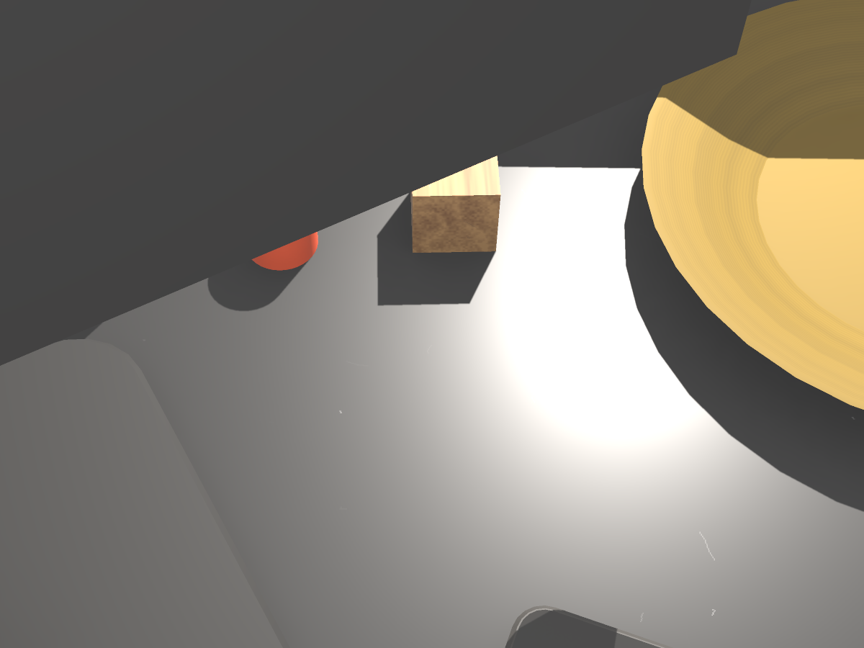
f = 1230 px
(1) From the camera, how far is the cube at pixel <458, 212>?
Solution: 0.434 meters.
(2) From the camera, how far is pixel <469, 145>?
Solution: 0.308 meters.
(3) From the camera, how far is pixel <261, 271>?
Solution: 0.445 meters.
(4) From the camera, how far is pixel <205, 587>?
Solution: 0.362 meters.
